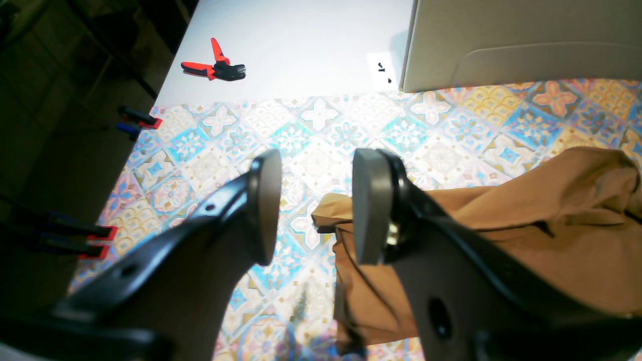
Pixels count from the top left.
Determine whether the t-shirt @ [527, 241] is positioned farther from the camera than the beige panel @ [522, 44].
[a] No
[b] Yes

a

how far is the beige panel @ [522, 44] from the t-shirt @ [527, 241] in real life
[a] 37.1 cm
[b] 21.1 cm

a

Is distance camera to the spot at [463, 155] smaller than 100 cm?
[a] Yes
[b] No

a

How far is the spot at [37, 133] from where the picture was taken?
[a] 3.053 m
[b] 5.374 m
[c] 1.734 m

c

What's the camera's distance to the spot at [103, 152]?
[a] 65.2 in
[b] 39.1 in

a

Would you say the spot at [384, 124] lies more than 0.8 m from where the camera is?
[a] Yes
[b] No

b

